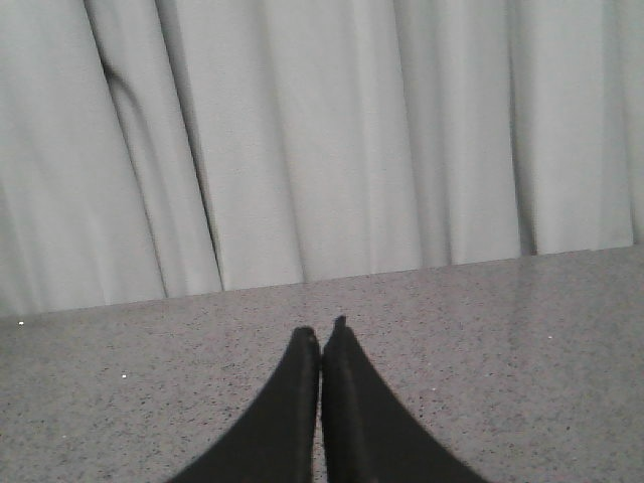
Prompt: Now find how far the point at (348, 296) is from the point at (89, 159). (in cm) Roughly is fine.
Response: 34

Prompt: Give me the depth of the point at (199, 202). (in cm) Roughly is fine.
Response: 61

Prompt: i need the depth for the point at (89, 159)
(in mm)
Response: 572

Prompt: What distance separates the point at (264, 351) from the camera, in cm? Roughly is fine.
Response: 49

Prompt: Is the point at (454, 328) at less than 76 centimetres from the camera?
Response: Yes.

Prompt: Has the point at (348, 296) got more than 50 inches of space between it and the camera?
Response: No.

